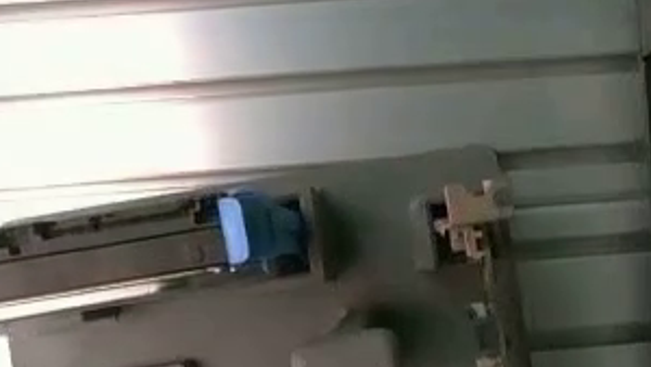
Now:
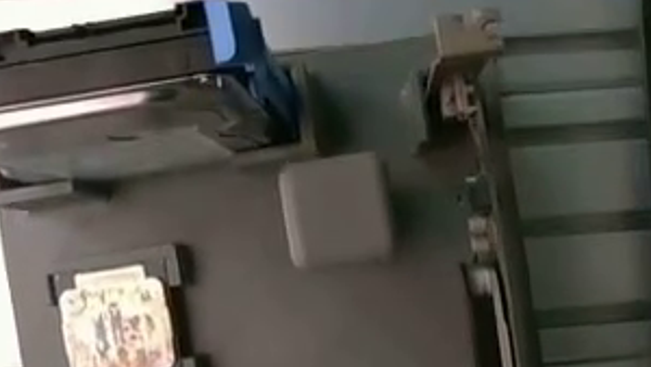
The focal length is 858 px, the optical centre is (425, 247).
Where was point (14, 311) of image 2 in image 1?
out of view
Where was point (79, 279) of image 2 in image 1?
out of view
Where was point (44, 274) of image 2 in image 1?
out of view
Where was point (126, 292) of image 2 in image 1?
out of view
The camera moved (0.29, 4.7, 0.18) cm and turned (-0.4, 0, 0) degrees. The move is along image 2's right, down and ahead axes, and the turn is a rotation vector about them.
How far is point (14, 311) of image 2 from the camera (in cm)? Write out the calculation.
In image 1: out of view, so can't triangulate
Depth: about 35.9 cm
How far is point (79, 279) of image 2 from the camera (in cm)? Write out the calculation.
In image 1: out of view, so can't triangulate
Depth: about 34.6 cm
